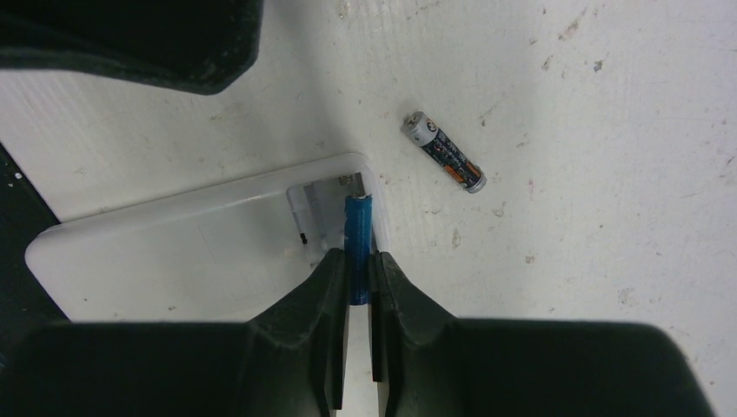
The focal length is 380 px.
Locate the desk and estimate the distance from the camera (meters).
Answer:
(608,217), 0.187 meters

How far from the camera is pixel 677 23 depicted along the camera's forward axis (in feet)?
0.48

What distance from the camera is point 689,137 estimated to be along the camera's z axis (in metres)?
0.17

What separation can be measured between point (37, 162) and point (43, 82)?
0.099 feet

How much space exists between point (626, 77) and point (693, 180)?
75mm

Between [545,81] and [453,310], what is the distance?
4.76 inches

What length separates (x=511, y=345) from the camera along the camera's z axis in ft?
0.11

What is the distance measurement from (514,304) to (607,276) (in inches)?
2.14

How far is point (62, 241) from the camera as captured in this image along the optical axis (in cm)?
13.6

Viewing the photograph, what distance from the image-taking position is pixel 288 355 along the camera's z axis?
0.146 ft

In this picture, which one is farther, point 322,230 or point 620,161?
point 620,161

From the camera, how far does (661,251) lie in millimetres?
204

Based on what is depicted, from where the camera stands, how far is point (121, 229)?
13.6 cm

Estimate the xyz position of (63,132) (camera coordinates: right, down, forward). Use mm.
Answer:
(-107, -27, 132)

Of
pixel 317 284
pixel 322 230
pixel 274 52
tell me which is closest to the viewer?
pixel 317 284

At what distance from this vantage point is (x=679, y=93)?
0.16 meters

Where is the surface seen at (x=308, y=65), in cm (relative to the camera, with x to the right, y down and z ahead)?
(-2.0, -5.0, 13.3)

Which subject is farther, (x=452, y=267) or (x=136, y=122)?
(x=452, y=267)
